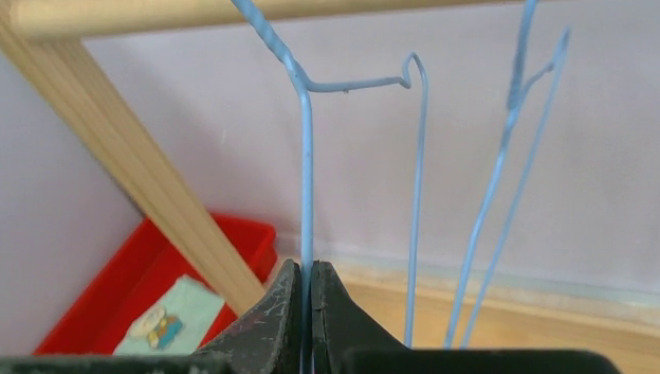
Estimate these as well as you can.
What distance is there between pixel (x=171, y=266) and pixel (x=244, y=157), in centimeters? A rough figure will do. -> 30
what depth is pixel (x=73, y=12) at
In centimeters, please. A rough figure will do. -> 28
Range to pixel (x=10, y=292), in centimeters? A rough figure will do. -> 69
Need the farther of pixel (x=244, y=157) and pixel (x=171, y=266) from the camera. -> pixel (x=171, y=266)
How far back from the lens is pixel (x=280, y=192), in centimeters? A rough figure will do. -> 78
Less than 75cm from the camera: is that where pixel (x=126, y=140) is? -> yes
i need the depth for pixel (x=105, y=140)
In centimeters, please. A rough figure will do. -> 37
